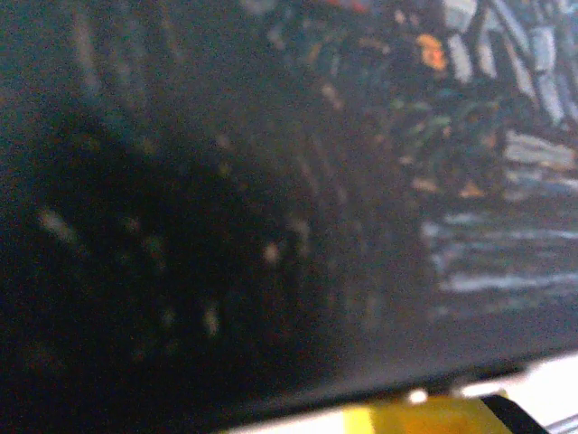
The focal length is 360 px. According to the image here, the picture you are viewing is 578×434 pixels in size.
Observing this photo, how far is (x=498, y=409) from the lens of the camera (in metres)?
0.057
